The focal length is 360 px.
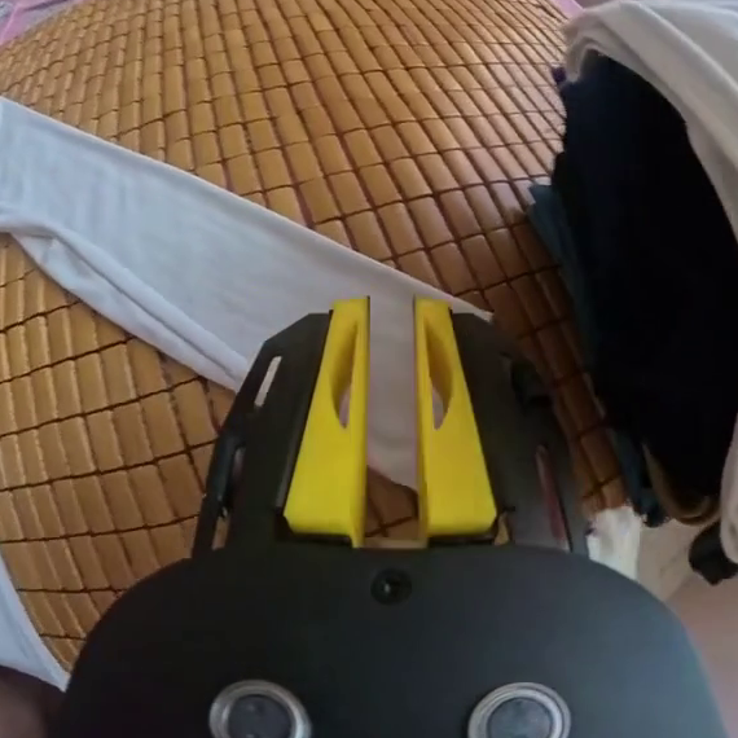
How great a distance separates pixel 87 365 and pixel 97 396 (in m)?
0.026

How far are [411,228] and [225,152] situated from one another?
17.9 centimetres

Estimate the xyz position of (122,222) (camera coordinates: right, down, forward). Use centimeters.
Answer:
(-20.9, -11.2, 24.6)

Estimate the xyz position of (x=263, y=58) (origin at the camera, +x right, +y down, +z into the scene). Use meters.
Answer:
(-0.124, -0.329, 0.291)

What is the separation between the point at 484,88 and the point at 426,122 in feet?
0.354

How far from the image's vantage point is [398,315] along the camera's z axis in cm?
25.4

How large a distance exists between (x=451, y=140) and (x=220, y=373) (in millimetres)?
284

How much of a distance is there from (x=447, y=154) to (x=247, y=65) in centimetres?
24.4

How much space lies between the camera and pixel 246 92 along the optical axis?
0.281m

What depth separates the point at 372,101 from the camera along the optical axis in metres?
0.288

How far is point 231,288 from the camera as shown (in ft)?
0.812

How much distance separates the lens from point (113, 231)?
0.802 feet

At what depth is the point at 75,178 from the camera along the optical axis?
0.248 meters

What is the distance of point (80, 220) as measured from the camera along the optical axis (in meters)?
0.243

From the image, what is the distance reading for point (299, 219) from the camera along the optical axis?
0.857 feet

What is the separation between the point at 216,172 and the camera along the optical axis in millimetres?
262

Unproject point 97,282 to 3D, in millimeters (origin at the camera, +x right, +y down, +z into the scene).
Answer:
(-217, -58, 238)

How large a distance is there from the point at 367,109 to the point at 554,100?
0.243m
